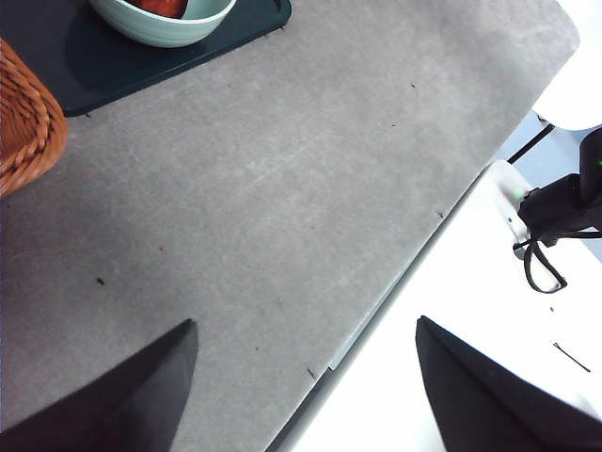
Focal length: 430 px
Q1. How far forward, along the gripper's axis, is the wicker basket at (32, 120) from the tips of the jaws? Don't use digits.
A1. Thirteen centimetres

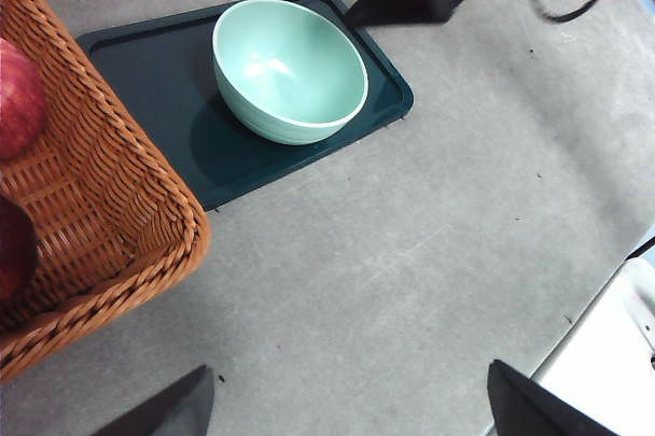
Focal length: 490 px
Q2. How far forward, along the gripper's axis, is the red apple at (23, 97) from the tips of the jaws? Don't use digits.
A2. Seventeen centimetres

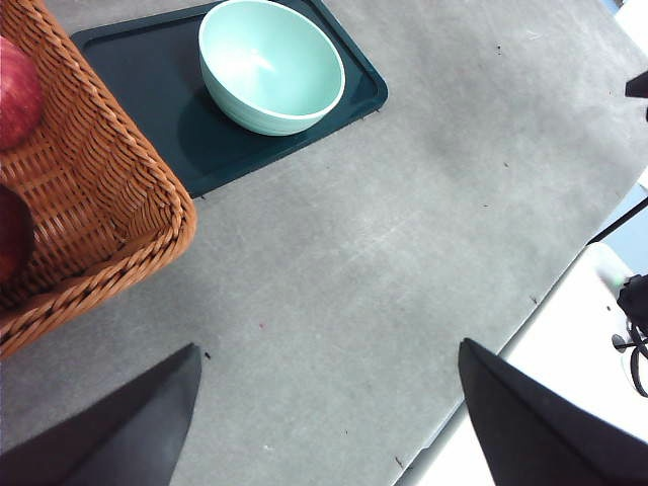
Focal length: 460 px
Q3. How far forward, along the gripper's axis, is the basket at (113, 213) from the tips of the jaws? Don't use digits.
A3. Nineteen centimetres

